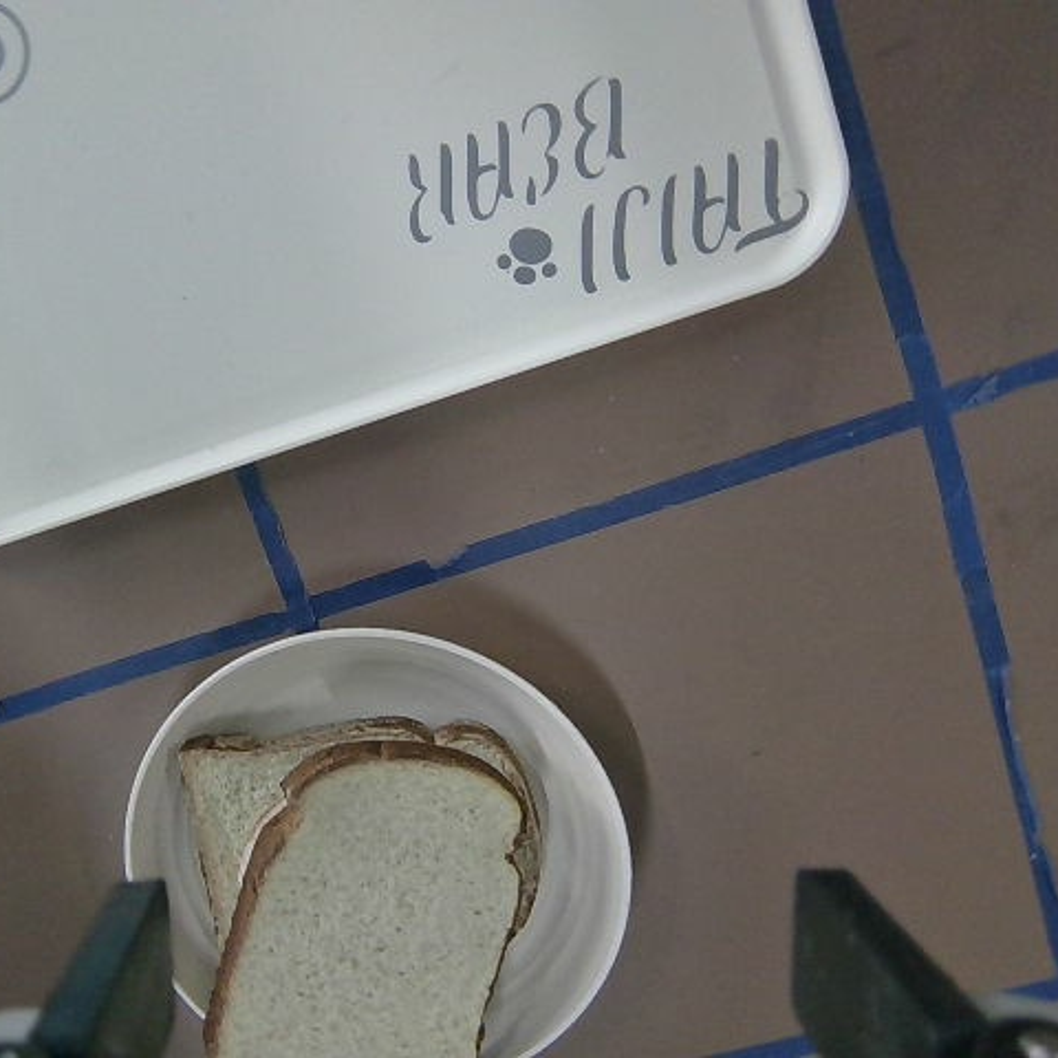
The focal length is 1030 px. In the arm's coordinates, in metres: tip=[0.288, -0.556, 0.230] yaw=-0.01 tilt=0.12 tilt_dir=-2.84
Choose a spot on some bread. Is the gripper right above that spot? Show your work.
Bread: at (382, 882)
Going straight down, the gripper lands at: (502, 585)
Offset right in the picture ≈ -0.045 m
Offset up in the picture ≈ -0.104 m
Picture right, in the arm's axes = (cos(yaw), sin(yaw)) = (cos(-0.01), sin(-0.01)) = (1.000, -0.010)
Picture up, in the arm's axes = (-sin(yaw), cos(yaw)) = (0.010, 1.000)
Move = offset right * picture right + offset up * picture up = -0.045 * (1.000, -0.010) + (-0.104) * (0.010, 1.000) = (-0.046, -0.104) m
Target = tip + move = (0.288, -0.556) + (-0.046, -0.104) = (0.242, -0.660) m
Length of the move = sqrt((-0.046)^2 + (-0.104)^2) = 0.114 m
Lined up (within 0.02 m)? 0.114 >= 0.02, so no
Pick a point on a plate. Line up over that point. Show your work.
Plate: at (322, 677)
Going straight down, the gripper lands at: (502, 585)
Offset right in the picture ≈ -0.071 m
Offset up in the picture ≈ -0.036 m
Picture right, in the arm's axes = (cos(yaw), sin(yaw)) = (cos(-0.01), sin(-0.01)) = (1.000, -0.010)
Picture up, in the arm's axes = (-sin(yaw), cos(yaw)) = (0.010, 1.000)
Move = offset right * picture right + offset up * picture up = -0.071 * (1.000, -0.010) + (-0.036) * (0.010, 1.000) = (-0.071, -0.035) m
Target = tip + move = (0.288, -0.556) + (-0.071, -0.035) = (0.217, -0.591) m
Length of the move = sqrt((-0.071)^2 + (-0.035)^2) = 0.079 m
Lined up to begin with (within 0.02 m)? 0.079 >= 0.02, so no
